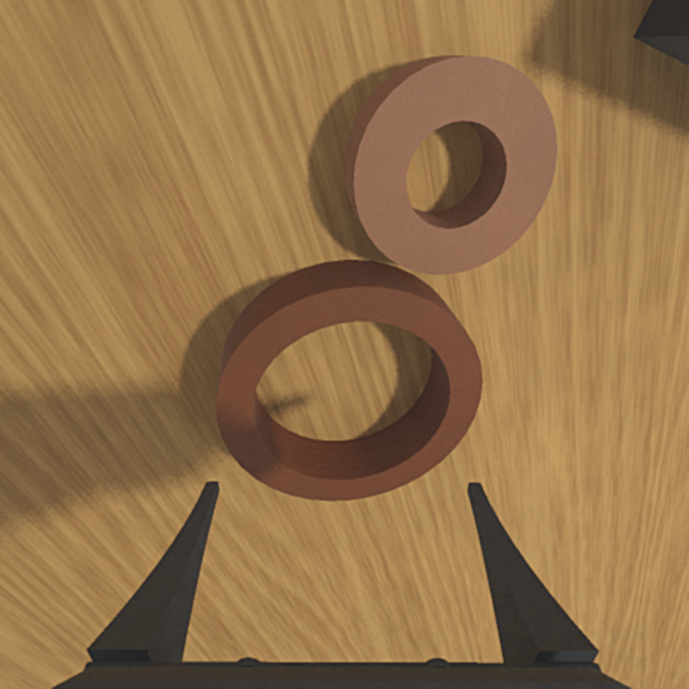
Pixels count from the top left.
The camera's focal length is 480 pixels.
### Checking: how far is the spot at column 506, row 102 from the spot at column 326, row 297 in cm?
8

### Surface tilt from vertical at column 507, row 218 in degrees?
90

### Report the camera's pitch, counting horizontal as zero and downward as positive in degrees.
57

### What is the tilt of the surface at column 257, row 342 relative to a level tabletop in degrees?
0

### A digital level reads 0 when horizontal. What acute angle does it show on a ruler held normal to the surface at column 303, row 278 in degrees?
0

